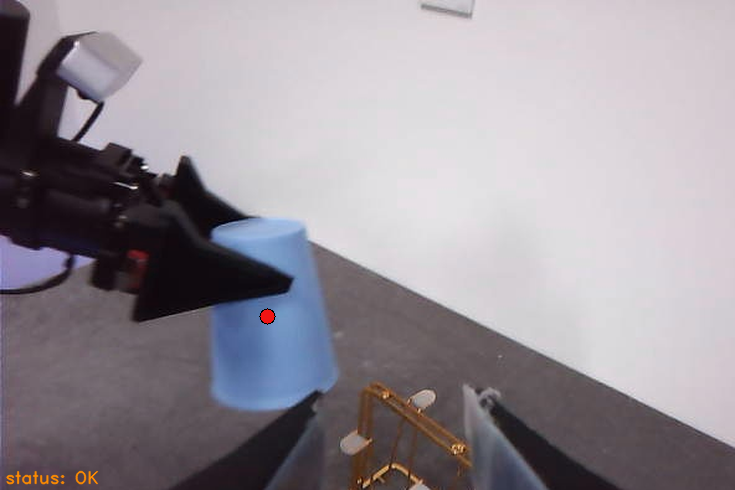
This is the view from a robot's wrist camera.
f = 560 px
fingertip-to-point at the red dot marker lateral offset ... 8.7 cm left
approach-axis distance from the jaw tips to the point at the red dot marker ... 21.5 cm
